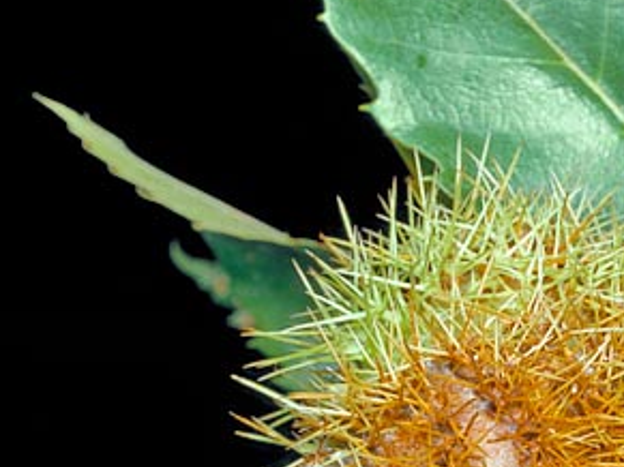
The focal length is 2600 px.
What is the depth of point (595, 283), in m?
0.297
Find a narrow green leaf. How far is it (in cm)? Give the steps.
Location: (166, 183)
Edge pixels: (35, 99), (301, 245)
Span in the image = √((301 − 35)² + (245 − 99)²) = 303 px
Real span ≈ 3.7 cm
Depth = focal length × real span / span in the image = 2600 × 3.7 / 303 = 31.7 cm
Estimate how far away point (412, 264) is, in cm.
29.4
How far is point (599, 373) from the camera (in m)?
0.290
